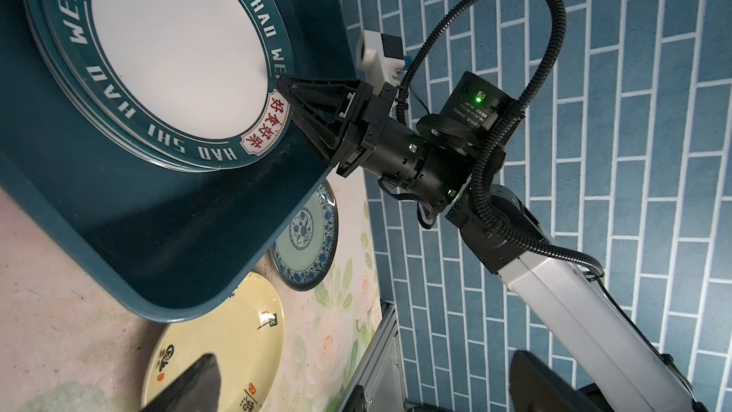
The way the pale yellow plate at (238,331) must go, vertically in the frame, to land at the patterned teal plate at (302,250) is up.
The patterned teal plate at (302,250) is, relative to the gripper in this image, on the left.
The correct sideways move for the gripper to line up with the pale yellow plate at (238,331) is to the left.
